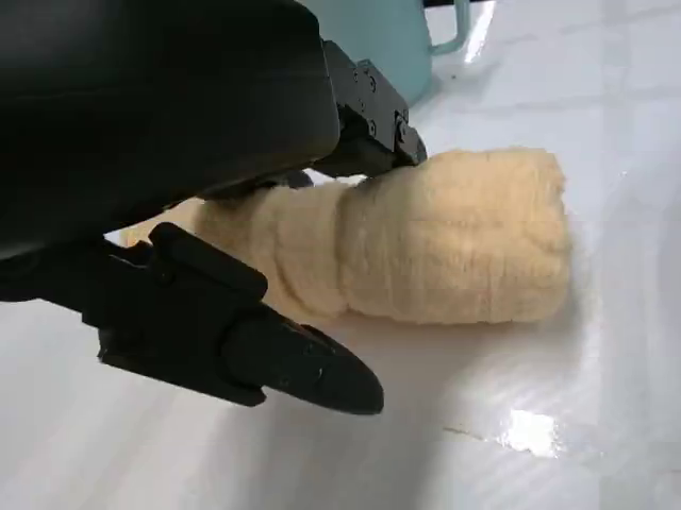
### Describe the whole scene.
A black gripper reaches in from the left over a soft, cream-coloured cloth bundle lying on a glossy white surface. A pale teal object with a handle, like a mug, is partly visible at the top. Light reflects off the surface near the bottom right.

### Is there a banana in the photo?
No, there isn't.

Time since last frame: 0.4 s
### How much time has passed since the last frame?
0.4 s

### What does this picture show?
A black robotic gripper is over a rolled or bunched cream-coloured towel on a shiny white surface.

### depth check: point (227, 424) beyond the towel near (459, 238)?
Yep.

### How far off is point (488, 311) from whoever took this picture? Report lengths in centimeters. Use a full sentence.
Point (488, 311) appears at a camera distance of 13.7 cm.

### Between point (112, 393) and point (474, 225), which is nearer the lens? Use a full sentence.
The nearer to the camera, of point (474, 225) and point (112, 393), is point (474, 225).

